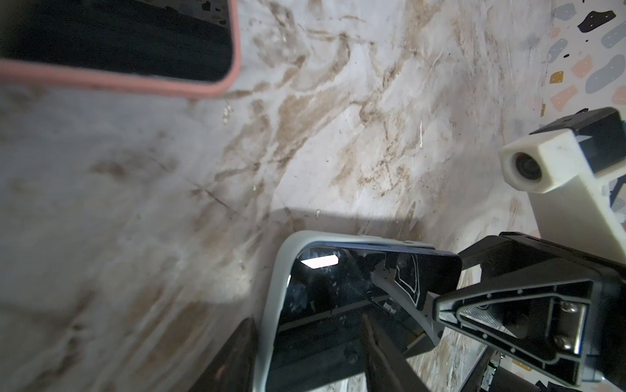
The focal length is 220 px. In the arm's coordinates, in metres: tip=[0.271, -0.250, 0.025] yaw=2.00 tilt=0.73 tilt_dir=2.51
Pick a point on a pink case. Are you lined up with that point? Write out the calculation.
Pink case: at (59, 76)
Where the gripper would land if lowered straight down: (299, 327)
Gap right in the image ~ -0.064 m
Gap up in the image ~ 0.083 m
Image right, in the arm's axes = (cos(yaw), sin(yaw)) = (cos(2.00), sin(2.00)) = (-0.416, 0.909)
Image up, in the arm's axes = (-sin(yaw), cos(yaw)) = (-0.909, -0.416)
Move = gap right * image right + gap up * image up = -0.064 * (-0.416, 0.909) + 0.083 * (-0.909, -0.416) = (-0.049, -0.093) m
Goal = tip + move = (0.271, -0.250) + (-0.049, -0.093) = (0.222, -0.343) m
Length of the move = sqrt((-0.049)**2 + (-0.093)**2) = 0.105 m
Lined up (within 0.02 m)? 0.105 >= 0.02, so no
